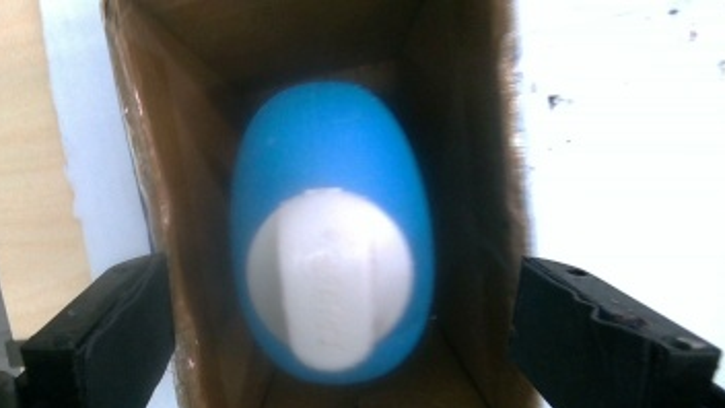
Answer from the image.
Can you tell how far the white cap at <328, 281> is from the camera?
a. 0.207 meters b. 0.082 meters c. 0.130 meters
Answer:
b. 0.082 meters
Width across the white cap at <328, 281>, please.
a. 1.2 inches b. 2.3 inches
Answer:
a. 1.2 inches
